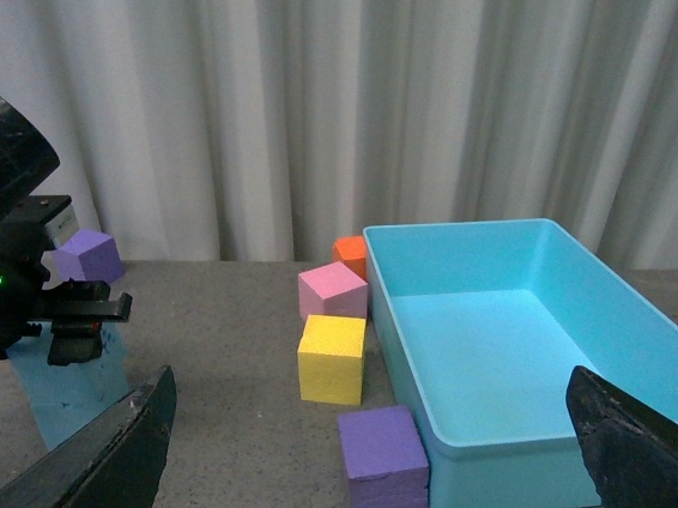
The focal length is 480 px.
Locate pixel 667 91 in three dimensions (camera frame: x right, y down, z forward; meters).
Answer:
(0.425, -0.210, 0.635)

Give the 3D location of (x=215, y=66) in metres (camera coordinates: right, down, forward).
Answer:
(-0.159, -0.240, 0.613)

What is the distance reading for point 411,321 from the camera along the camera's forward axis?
0.578 m

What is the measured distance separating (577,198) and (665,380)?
1.148 ft

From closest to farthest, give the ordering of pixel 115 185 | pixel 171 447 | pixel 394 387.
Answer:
pixel 171 447 → pixel 394 387 → pixel 115 185

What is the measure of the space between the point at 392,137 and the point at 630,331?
39.1cm

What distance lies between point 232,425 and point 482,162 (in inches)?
19.50

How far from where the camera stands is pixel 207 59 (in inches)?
24.07

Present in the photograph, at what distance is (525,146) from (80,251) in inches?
23.98

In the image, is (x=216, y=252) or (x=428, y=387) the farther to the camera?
(x=216, y=252)

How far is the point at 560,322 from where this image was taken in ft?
1.880

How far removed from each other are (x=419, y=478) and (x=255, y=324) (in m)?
0.298

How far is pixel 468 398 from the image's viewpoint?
469 mm

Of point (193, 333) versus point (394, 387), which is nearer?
point (394, 387)

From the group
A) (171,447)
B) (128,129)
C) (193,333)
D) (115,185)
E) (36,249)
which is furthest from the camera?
(115,185)

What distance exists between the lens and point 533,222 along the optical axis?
606 millimetres

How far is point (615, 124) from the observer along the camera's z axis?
0.630 metres

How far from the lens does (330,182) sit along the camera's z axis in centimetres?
69.6

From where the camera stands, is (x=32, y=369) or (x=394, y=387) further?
(x=394, y=387)

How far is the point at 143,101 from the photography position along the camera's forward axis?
59.1cm

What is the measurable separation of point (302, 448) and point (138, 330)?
0.267m

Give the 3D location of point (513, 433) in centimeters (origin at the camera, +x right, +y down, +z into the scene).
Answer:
(15.8, 16.3, 43.1)

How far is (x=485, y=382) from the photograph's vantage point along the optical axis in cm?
48.8
